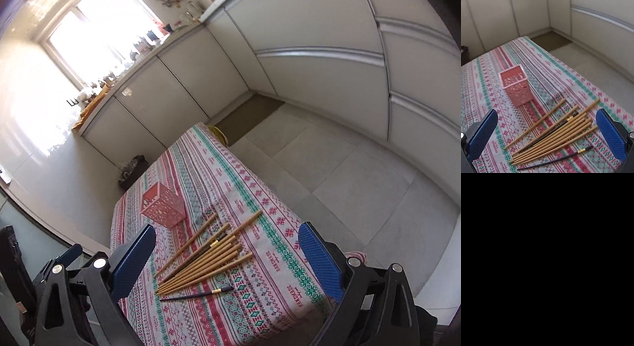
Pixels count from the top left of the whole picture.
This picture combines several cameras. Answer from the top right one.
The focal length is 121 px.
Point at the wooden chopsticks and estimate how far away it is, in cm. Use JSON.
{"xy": [560, 138], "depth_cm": 30.3}
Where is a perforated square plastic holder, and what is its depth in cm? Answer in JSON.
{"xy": [517, 89], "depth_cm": 32.7}
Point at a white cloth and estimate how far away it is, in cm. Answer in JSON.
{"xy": [484, 105], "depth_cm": 40.4}
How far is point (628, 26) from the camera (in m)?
0.559
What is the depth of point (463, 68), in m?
0.572
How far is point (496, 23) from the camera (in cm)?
102.0
